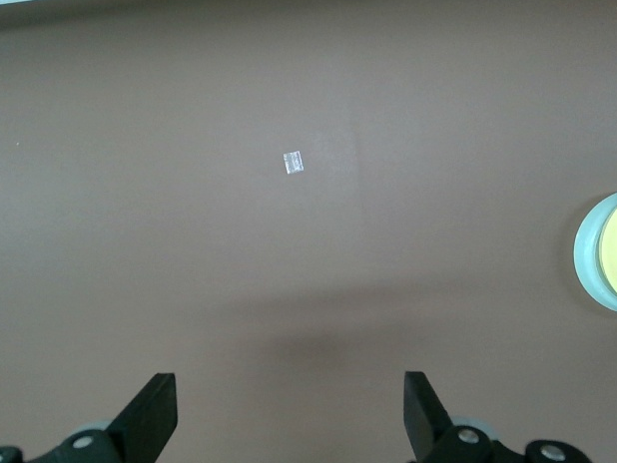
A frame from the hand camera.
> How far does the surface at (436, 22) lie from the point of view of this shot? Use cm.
The camera is 53.6cm from the surface at (436, 22).
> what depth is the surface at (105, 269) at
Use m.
Approximately 0.599m.
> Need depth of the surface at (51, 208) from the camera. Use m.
The surface at (51, 208) sits about 0.596m away.
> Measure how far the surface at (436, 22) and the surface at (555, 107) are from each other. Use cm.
It comes to 20.5cm.
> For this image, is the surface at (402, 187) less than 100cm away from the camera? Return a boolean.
true
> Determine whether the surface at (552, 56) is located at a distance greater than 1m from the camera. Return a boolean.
false
